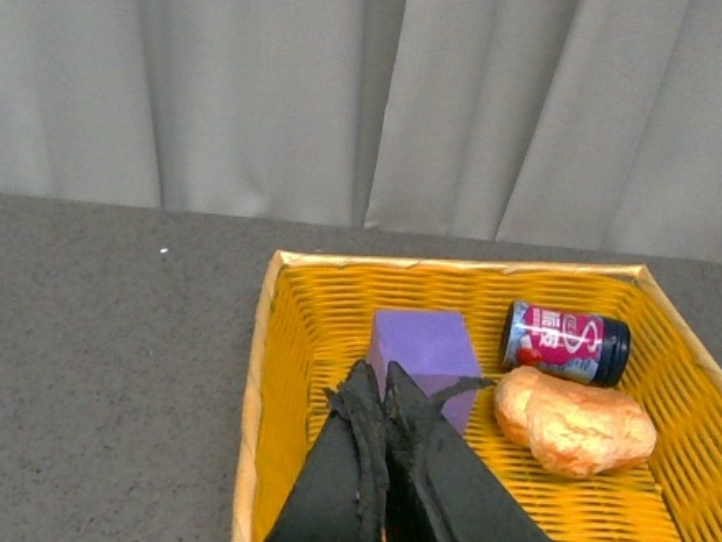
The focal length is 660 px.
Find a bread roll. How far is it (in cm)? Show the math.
Location: (581, 429)
Edge pixels: (496, 407), (652, 450)
Size in pixels = √((652 - 496)² + (450 - 407)²) = 162 px
Actual size ≈ 9.2 cm
Distance from the camera = focal length × actual size / size in pixels = 660 × 9.2 / 162 = 37.5 cm
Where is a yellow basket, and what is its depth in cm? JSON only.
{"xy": [717, 523], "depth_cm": 36.5}
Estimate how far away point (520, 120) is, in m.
0.565
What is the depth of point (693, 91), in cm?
53.4
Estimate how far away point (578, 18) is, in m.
0.492
